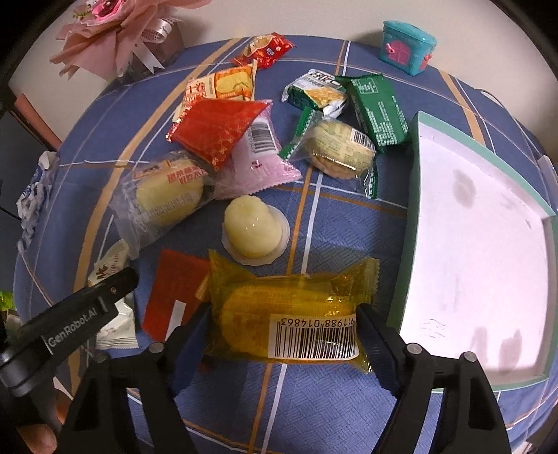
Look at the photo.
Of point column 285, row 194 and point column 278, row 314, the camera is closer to point column 278, row 314.
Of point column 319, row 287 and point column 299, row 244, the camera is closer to point column 319, row 287.
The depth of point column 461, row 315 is 12cm.
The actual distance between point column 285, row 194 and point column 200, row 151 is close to 7cm.
